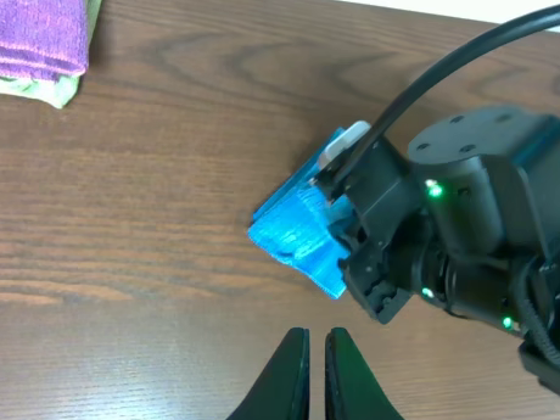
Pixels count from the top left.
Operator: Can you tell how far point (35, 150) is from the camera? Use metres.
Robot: approx. 0.390 metres
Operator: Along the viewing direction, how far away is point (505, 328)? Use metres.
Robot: approx. 0.196 metres
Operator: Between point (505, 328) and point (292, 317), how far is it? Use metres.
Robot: approx. 0.230 metres
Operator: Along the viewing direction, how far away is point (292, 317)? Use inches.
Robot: approx. 15.6 inches
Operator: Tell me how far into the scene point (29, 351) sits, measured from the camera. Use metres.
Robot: approx. 0.355 metres
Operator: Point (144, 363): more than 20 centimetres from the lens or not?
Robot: yep
